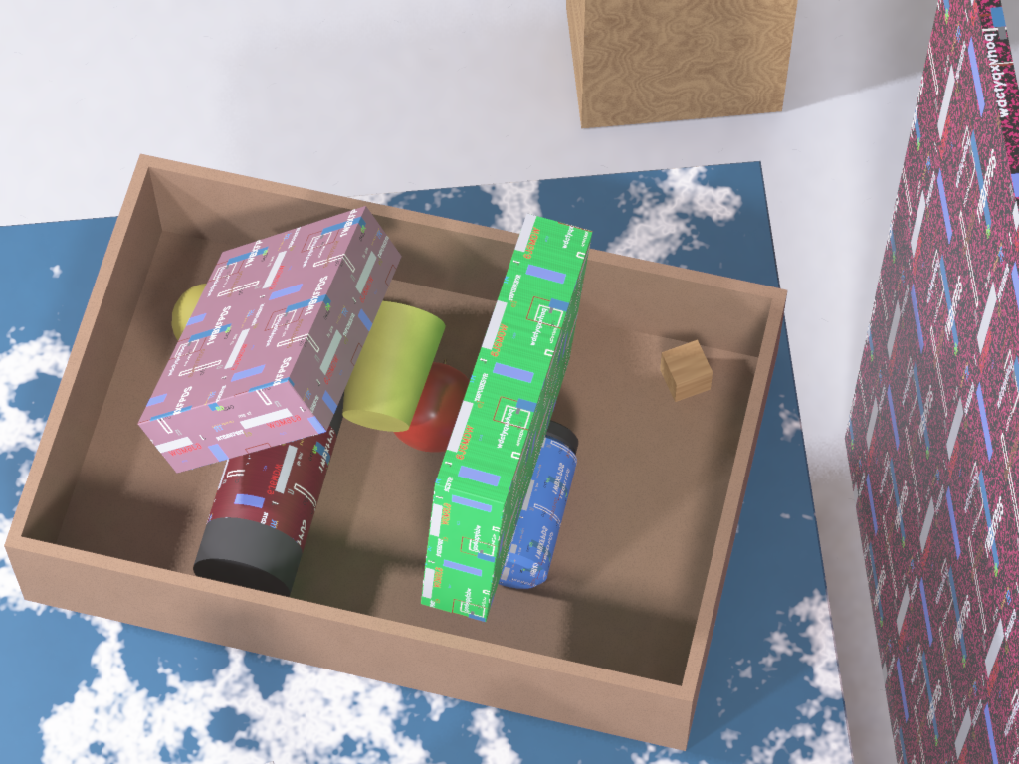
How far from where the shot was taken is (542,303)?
2.54 meters

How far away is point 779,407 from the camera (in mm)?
2792

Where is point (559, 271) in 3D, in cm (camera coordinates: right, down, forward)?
(4.2, -9.3, 255.8)

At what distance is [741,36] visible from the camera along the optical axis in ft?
11.64

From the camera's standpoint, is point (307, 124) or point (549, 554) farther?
point (307, 124)

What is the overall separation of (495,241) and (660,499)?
27.6 cm

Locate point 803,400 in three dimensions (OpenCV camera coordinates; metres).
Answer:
(0.340, 0.021, 3.536)

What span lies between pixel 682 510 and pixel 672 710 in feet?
0.79

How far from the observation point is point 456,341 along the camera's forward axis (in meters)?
2.82

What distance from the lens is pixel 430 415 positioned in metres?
2.70

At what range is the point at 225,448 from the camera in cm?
257.7

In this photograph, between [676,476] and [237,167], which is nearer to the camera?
[676,476]

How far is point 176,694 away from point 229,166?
1.14 m

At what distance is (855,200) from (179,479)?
3.886ft

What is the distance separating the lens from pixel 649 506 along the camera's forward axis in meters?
2.75

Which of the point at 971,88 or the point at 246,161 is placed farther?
the point at 246,161

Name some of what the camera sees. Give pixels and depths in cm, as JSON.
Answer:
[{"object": "cup", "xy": [392, 367], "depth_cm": 265.0}]

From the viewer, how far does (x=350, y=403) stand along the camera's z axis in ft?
8.71
